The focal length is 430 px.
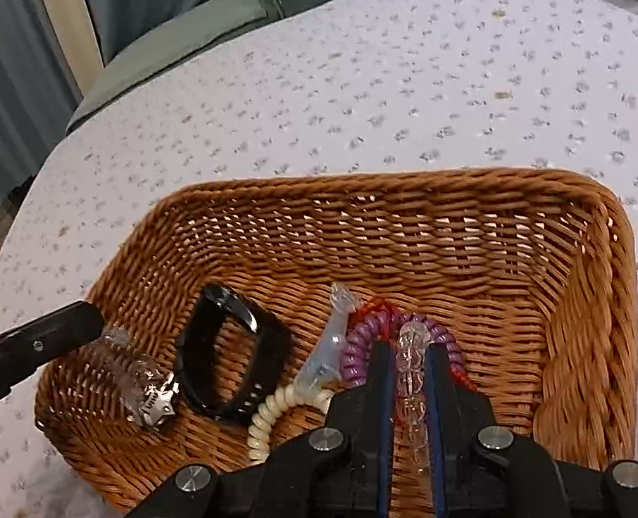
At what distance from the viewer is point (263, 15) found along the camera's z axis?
1102 mm

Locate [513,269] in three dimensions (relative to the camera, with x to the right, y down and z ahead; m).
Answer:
(0.092, 0.005, 0.190)

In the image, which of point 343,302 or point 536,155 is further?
point 536,155

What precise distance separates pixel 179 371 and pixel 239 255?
0.330ft

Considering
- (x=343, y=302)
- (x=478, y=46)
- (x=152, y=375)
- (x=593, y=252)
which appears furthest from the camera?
(x=478, y=46)

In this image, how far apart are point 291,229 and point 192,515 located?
0.201 metres

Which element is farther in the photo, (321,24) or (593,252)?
(321,24)

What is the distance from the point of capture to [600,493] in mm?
58

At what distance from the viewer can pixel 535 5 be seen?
449 millimetres

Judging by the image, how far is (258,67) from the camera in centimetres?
62.2

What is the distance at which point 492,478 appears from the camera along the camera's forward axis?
0.225 feet

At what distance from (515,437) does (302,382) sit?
125 mm

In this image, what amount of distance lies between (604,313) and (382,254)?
0.415 feet

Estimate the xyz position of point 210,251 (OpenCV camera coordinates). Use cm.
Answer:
(-7.7, -0.5, 30.0)

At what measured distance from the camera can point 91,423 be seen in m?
0.215

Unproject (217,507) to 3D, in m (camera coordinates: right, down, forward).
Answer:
(-0.020, 0.044, 0.068)

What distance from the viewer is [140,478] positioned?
18.1cm

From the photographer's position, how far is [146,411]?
223 mm

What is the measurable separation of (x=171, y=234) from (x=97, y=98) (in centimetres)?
109.5

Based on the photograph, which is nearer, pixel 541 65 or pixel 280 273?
pixel 280 273

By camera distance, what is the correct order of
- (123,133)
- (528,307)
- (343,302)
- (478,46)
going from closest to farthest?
(528,307)
(343,302)
(478,46)
(123,133)

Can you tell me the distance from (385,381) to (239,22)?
125.7cm

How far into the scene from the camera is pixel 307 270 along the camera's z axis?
0.853 ft
